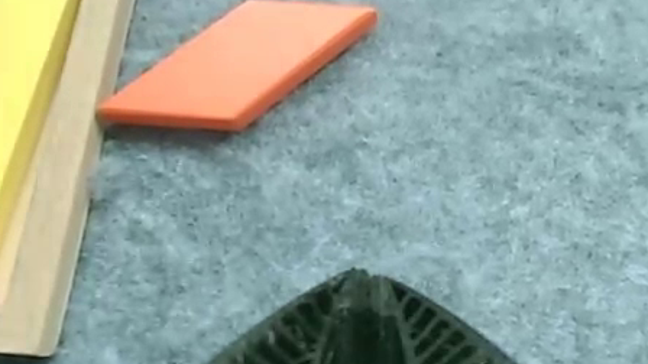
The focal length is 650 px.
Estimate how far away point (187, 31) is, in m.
0.180
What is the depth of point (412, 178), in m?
0.170
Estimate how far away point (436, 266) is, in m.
0.164
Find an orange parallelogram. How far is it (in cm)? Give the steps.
Location: (237, 58)
Endpoints: (211, 25), (269, 109)
Apparent span = √((269 - 211)² + (109 - 25)²) = 102 px
Real span ≈ 2.7 cm
Depth = focal length · real span / apparent span = 650 · 2.7 / 102 = 17.2 cm
